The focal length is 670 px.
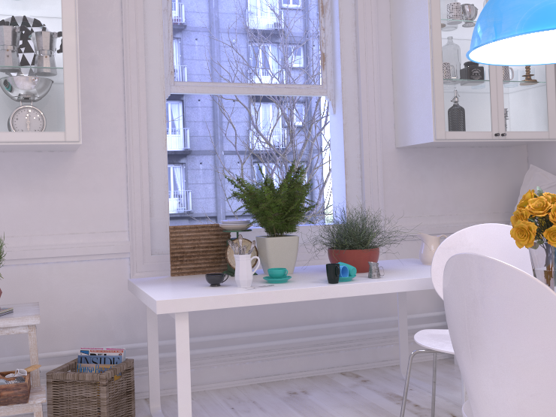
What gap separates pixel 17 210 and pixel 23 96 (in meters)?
0.63

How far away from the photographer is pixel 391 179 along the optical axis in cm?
388

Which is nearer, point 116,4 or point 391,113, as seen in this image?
point 116,4

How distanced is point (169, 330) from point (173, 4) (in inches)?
68.5

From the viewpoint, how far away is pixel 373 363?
3.77 meters

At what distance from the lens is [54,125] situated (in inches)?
112

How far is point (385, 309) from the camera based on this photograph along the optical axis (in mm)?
3869

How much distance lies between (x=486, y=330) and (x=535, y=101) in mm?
2704

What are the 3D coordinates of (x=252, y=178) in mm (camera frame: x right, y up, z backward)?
(-269, 322, -7101)

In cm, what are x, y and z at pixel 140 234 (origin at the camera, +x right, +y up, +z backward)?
(-70, -13, -336)

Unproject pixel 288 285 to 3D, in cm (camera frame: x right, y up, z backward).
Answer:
(4, -31, -266)

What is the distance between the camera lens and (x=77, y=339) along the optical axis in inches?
129

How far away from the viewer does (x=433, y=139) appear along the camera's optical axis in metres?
3.53

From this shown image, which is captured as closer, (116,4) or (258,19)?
(116,4)

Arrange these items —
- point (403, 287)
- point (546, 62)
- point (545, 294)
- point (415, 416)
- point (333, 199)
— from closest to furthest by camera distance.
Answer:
point (545, 294), point (546, 62), point (403, 287), point (415, 416), point (333, 199)

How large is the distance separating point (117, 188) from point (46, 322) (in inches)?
28.7

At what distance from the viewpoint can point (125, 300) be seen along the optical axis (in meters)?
3.35

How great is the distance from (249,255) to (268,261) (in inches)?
14.1

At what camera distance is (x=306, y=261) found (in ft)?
12.1

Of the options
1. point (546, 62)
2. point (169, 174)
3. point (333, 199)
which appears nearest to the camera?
point (546, 62)

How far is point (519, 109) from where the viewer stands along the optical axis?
3.71 metres

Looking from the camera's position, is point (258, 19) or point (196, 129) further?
point (196, 129)

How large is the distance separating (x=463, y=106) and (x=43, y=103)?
2.15m
